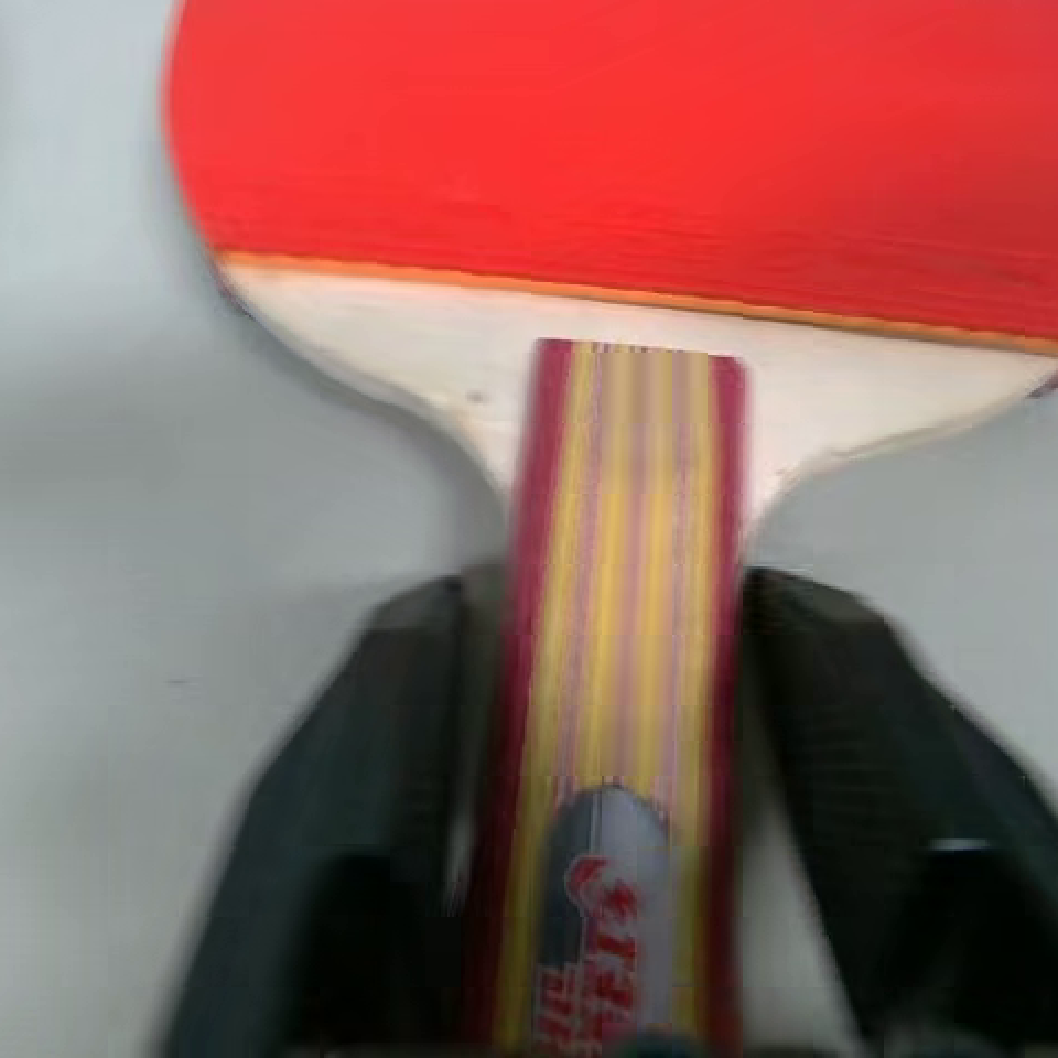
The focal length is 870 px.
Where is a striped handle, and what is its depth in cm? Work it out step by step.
Location: (622, 574)
Endpoints: (503, 697), (730, 700)
Span in the image = √((730 - 503)² + (700 - 697)²) = 227 px
True span ≈ 2.2 cm
Depth = focal length × true span / span in the image = 870 × 2.2 / 227 = 8.4 cm
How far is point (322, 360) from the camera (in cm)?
10.6
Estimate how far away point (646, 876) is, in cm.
7.6
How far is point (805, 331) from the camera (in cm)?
10.4
